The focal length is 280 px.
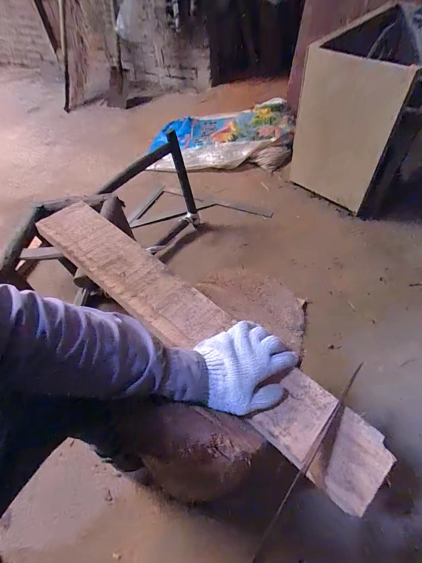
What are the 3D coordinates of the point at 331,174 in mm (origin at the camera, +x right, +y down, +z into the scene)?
(517, -462, 1213)

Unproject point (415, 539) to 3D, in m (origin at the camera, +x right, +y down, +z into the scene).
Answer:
(0.401, 0.504, 0.559)

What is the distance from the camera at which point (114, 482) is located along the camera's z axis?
0.652 meters

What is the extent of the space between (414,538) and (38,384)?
2.475ft

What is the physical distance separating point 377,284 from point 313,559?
0.774 m

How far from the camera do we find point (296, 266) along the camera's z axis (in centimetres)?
104.9

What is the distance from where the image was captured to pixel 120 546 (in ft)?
1.913

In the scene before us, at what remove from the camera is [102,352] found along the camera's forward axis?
1.014ft

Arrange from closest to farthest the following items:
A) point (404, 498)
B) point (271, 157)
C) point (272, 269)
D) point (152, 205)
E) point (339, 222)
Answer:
point (404, 498) < point (272, 269) < point (339, 222) < point (152, 205) < point (271, 157)

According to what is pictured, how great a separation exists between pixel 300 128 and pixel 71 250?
1.107 meters

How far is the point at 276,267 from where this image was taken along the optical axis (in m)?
1.045

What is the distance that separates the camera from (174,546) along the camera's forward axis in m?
0.574

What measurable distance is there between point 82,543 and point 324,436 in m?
0.590

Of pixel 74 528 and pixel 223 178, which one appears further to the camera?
pixel 223 178

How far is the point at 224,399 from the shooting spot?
38.7 centimetres

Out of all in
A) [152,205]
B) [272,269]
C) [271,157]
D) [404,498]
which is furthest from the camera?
[271,157]

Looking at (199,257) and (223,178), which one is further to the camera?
(223,178)

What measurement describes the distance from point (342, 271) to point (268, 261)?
0.265 meters

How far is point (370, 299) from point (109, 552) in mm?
969

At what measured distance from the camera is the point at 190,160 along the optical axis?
4.622 feet

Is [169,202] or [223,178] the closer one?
[169,202]

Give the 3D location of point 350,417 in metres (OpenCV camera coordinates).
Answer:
(0.202, 0.196, 0.410)

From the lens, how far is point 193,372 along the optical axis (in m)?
0.377
